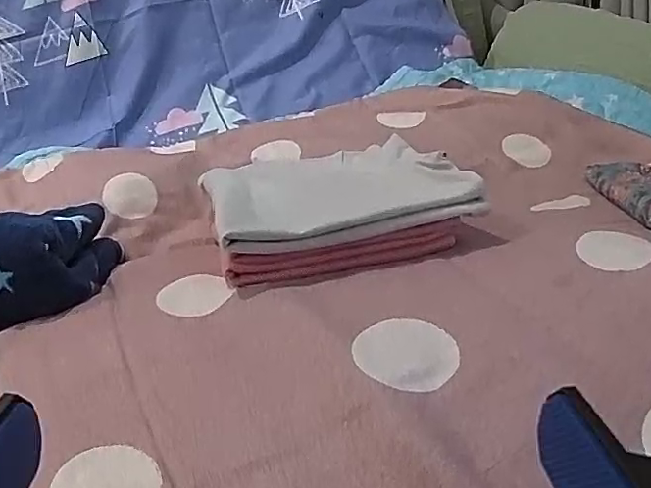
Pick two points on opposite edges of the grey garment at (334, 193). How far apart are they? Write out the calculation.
Real span: about 22.3 cm
Edges: (213, 217), (462, 170)
Apparent span = sqrt((462 - 213)^2 + (217 - 170)^2) = 253 px
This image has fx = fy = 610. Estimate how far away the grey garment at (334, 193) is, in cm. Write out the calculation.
Depth = focal length * real span / apparent span = 610 * 22.3 / 253 = 53.8 cm
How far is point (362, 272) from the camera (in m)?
0.47
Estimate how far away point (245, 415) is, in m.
0.35
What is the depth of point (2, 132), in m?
1.01
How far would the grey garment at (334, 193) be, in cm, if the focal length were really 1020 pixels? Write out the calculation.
Depth = focal length * real span / apparent span = 1020 * 22.3 / 253 = 89.9 cm
